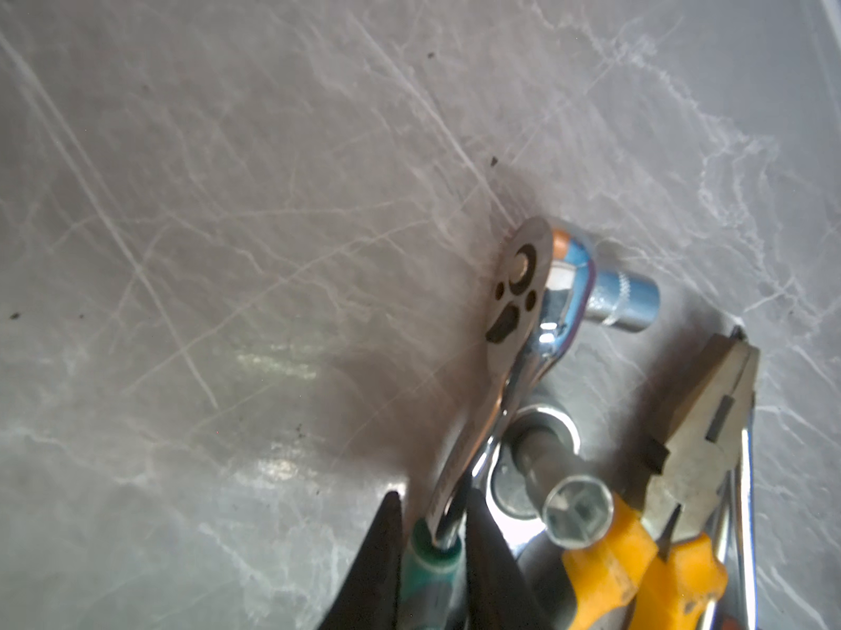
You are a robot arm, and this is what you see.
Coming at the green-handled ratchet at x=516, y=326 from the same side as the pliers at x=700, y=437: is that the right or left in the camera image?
Right

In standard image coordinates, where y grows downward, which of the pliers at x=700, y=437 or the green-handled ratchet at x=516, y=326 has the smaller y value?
The green-handled ratchet

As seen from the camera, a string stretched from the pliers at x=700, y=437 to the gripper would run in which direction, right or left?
Left

